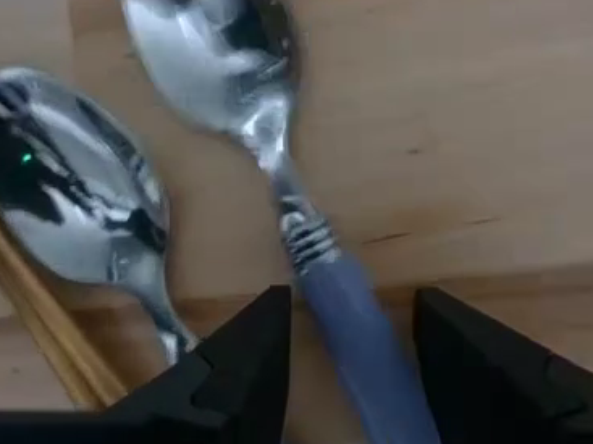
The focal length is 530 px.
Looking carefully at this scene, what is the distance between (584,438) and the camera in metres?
0.051

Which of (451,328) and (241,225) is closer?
(451,328)

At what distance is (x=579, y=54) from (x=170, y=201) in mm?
91

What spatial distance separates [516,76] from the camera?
0.348 ft

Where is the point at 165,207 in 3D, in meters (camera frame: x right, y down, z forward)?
(-0.028, -0.003, 0.113)

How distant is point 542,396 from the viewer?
0.061 m

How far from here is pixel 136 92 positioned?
119 millimetres

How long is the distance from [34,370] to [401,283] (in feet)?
0.285

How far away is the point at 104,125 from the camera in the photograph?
0.107 m

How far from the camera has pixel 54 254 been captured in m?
0.112

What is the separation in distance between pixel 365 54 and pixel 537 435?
0.081 metres

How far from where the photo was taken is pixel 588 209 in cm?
10.4

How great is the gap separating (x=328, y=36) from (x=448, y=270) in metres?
0.056

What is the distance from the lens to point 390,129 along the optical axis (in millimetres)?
110

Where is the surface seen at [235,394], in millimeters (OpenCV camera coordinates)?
(-7, 21, 63)

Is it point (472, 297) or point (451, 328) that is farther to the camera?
point (472, 297)

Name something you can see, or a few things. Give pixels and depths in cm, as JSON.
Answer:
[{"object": "silver spoon", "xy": [215, 26], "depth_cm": 10.3}]

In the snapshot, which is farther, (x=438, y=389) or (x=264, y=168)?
(x=264, y=168)
